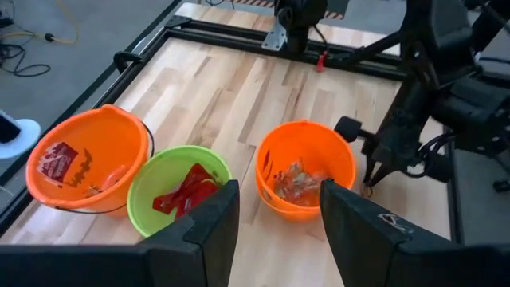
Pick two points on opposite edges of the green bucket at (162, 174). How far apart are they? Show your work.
True size ≈ 14.2 cm
Opposite edges: (129, 214), (213, 151)
Apparent size = √((213 − 129)² + (214 − 151)²) = 105 px
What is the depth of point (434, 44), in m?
0.317
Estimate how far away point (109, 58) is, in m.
2.046
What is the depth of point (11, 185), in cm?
144.6
